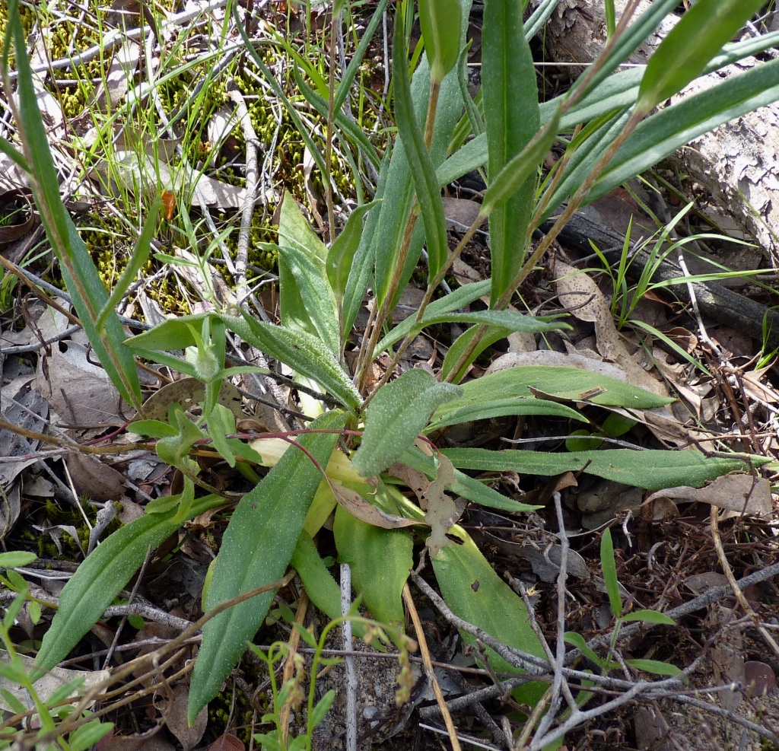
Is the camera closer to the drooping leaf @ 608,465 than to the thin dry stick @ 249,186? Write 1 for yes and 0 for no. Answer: 1
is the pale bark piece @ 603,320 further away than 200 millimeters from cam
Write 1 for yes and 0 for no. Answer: 1
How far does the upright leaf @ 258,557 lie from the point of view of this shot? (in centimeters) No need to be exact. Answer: Approximately 28 centimeters.
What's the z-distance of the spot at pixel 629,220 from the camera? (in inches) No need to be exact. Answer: The camera is 17 inches from the spot at pixel 629,220.
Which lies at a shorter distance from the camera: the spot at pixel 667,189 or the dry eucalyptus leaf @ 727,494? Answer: Pretty sure it's the dry eucalyptus leaf @ 727,494.
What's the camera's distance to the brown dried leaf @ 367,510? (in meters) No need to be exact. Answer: Close to 0.29 meters.
